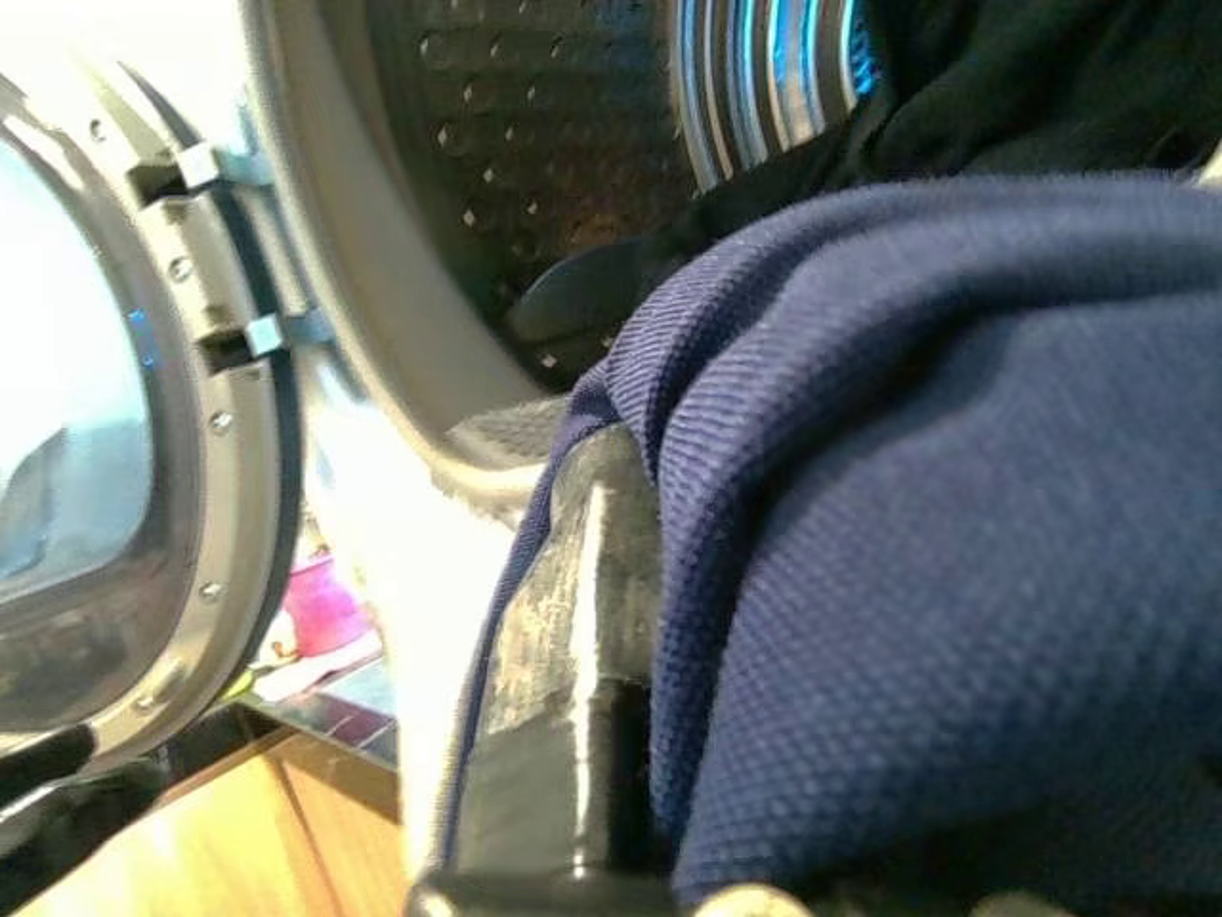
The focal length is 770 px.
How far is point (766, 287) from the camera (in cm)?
6.0
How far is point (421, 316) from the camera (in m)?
0.364
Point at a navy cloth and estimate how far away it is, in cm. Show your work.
Location: (871, 629)
Edge pixels: (854, 191), (854, 858)
Apparent span = 858 - 191 = 667 px
Real span ~ 5.0 cm
Distance = focal length * real span / apparent span = 770 * 5.0 / 667 = 5.8 cm
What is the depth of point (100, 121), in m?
0.321
